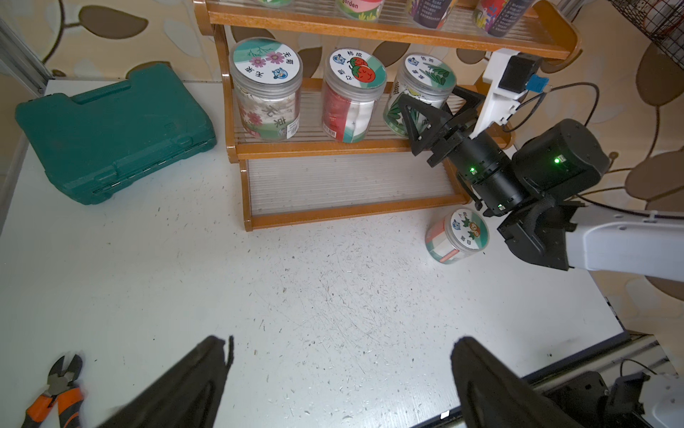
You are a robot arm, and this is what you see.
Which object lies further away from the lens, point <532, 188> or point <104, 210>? point <104, 210>
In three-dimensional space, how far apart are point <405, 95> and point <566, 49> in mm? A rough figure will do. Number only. 241
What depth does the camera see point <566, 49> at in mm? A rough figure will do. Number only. 344
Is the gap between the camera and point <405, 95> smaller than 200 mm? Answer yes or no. no
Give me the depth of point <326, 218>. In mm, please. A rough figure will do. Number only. 468
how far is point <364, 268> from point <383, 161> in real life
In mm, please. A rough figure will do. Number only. 251
